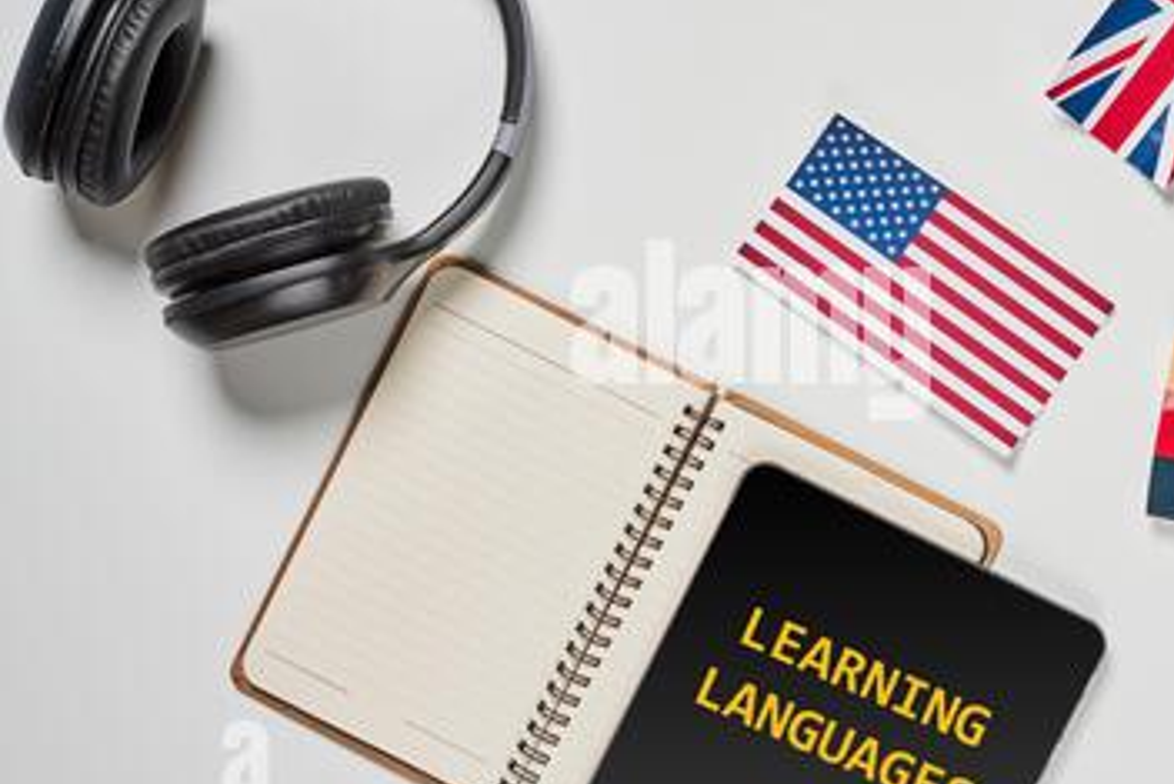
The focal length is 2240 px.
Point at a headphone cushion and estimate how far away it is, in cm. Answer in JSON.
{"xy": [268, 235], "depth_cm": 67.1}
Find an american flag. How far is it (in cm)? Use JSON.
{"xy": [925, 285], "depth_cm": 73.4}
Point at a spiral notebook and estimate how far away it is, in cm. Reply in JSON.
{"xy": [521, 542], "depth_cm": 73.5}
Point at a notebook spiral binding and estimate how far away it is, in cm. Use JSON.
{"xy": [612, 595], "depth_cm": 73.3}
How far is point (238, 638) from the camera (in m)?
0.738
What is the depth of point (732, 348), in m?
0.738
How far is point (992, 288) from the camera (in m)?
0.733
